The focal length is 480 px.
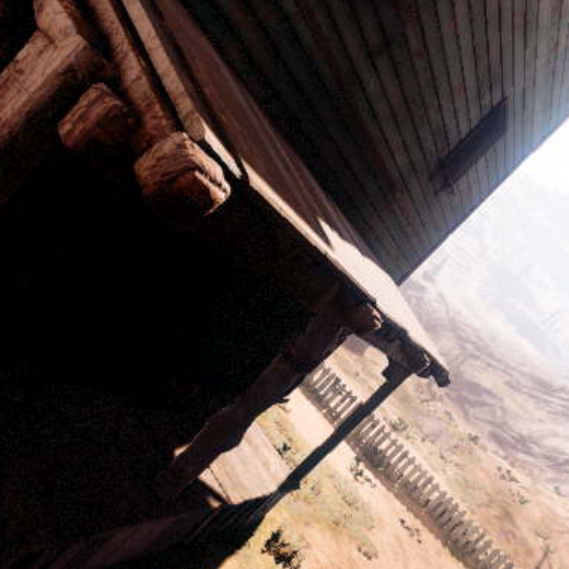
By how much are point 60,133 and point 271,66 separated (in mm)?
3130

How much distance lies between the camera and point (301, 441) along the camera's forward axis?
1127 centimetres

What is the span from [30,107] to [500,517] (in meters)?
22.1

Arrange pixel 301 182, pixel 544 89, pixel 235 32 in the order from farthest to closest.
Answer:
pixel 544 89
pixel 235 32
pixel 301 182

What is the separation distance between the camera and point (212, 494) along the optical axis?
5.25 m

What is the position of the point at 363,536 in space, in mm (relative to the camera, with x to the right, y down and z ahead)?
(1612, 5047, 9367)

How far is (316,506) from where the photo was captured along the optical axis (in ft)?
29.2

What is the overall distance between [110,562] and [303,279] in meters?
3.60

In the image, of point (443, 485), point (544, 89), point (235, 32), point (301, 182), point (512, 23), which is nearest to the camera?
point (301, 182)

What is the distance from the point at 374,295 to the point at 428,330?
58.9m

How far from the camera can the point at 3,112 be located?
1.62 m

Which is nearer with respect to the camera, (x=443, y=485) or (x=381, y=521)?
(x=381, y=521)

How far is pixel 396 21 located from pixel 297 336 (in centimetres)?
325

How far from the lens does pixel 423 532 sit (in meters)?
12.5

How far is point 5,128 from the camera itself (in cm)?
159

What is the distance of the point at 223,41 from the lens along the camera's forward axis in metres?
3.86

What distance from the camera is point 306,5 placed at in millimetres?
4054

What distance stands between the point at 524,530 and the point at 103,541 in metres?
20.1

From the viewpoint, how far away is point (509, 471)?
24151mm

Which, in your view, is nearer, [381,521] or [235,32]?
[235,32]

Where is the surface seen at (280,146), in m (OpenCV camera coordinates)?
(-0.01, -1.00, 3.56)

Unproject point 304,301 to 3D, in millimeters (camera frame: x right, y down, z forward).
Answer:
(140, 112, 2994)

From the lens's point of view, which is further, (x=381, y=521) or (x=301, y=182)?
(x=381, y=521)
